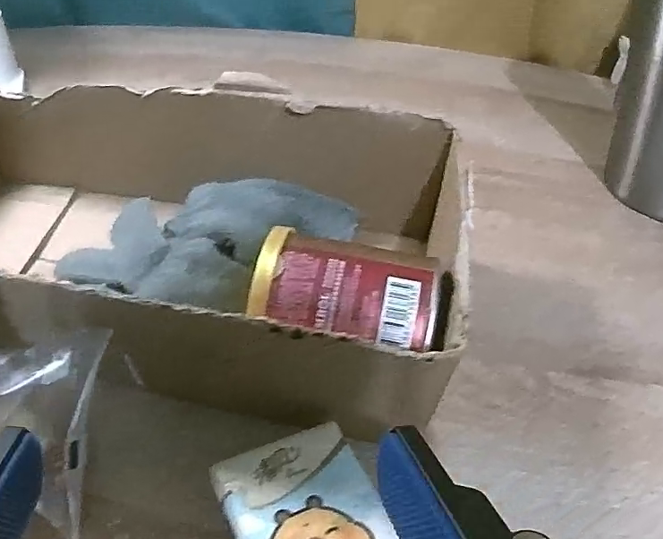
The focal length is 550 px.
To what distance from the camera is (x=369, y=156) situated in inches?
9.75

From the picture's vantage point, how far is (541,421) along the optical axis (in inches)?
8.35

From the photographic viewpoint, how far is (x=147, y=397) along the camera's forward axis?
0.21m

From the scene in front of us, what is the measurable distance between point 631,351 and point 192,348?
0.674ft

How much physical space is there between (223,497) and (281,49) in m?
0.39

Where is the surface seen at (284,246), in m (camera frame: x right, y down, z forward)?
(-0.016, -0.008, 0.185)

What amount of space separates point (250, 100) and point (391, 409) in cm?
14.7

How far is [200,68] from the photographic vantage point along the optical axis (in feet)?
1.38

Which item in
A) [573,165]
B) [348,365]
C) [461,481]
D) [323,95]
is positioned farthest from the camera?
[323,95]

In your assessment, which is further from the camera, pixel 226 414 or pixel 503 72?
pixel 503 72

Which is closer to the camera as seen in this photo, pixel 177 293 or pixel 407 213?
pixel 177 293

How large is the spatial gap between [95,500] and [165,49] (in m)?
0.40

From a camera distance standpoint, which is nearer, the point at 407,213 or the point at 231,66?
the point at 407,213

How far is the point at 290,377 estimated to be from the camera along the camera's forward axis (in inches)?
6.89

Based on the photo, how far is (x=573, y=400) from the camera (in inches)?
8.63

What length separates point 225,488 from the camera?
0.534ft

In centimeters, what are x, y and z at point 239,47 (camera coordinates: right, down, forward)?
(-7.4, -19.6, 45.3)

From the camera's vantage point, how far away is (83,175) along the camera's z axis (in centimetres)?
27.9

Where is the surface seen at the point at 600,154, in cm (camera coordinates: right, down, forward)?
(20.1, -8.3, 36.5)

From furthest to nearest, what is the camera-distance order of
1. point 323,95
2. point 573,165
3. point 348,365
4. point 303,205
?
point 323,95 → point 573,165 → point 303,205 → point 348,365

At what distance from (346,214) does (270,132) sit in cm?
5.2

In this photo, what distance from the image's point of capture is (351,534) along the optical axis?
6.03 inches

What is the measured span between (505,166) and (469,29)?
188 millimetres
